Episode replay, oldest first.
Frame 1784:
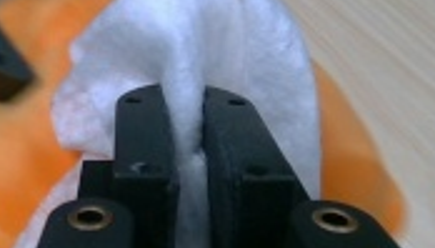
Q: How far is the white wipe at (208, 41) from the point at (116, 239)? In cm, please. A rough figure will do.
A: 6 centimetres
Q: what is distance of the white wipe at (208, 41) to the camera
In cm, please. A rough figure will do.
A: 12 centimetres
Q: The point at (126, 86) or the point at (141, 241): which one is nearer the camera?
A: The point at (141, 241)
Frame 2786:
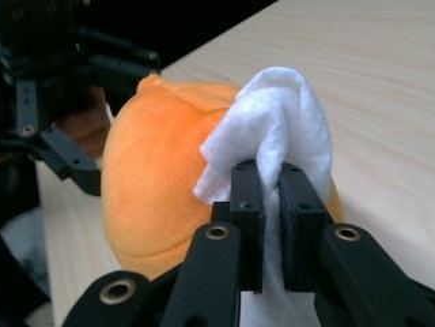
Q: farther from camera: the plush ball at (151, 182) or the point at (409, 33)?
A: The point at (409, 33)
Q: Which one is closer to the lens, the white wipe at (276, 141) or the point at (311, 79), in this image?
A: The white wipe at (276, 141)
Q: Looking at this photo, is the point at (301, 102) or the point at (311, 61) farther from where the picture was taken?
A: The point at (311, 61)
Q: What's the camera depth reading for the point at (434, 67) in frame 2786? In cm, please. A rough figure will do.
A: 28 centimetres
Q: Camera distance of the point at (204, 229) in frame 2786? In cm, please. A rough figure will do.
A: 7 centimetres
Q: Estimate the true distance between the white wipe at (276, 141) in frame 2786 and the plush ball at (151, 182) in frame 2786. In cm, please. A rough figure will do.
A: 5 centimetres
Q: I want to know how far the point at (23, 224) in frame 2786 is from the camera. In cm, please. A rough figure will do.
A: 156 centimetres
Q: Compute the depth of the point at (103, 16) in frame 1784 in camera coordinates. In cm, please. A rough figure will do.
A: 12 centimetres
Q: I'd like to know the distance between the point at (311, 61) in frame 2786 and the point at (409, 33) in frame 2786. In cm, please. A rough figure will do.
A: 12 centimetres
